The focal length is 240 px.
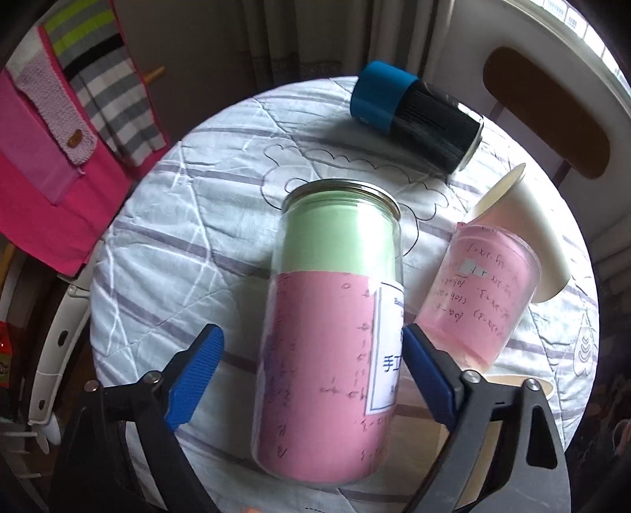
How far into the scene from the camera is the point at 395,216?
0.116 metres

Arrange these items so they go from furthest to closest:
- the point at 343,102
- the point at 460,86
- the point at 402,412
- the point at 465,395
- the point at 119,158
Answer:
the point at 119,158, the point at 460,86, the point at 343,102, the point at 402,412, the point at 465,395

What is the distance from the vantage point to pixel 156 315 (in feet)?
0.482

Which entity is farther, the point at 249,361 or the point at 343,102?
the point at 343,102

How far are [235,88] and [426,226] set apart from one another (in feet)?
3.995

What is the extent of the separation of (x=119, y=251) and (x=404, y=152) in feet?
0.881

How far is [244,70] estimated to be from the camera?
86.9 centimetres

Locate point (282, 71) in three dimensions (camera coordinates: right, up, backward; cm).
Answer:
(-11.1, 76.7, -76.7)

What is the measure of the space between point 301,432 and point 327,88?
0.995 ft

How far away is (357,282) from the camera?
0.092 metres

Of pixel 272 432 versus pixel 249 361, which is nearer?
pixel 272 432

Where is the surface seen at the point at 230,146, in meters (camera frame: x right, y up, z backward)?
(-0.074, 0.106, -0.200)

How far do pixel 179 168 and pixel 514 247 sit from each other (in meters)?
0.265

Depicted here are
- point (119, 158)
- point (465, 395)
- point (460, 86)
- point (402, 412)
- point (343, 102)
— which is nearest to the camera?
point (465, 395)

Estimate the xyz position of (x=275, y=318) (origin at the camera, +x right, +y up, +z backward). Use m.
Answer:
(-0.014, -0.024, -0.096)

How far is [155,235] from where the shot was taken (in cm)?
16.9

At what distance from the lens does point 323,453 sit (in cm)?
6.7

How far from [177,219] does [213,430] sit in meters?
0.158

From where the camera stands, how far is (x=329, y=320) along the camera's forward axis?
86 millimetres

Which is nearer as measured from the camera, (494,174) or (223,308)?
(223,308)

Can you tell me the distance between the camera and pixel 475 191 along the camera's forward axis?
0.578 feet

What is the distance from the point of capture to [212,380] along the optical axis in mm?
132

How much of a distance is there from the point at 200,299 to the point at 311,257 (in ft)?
0.313
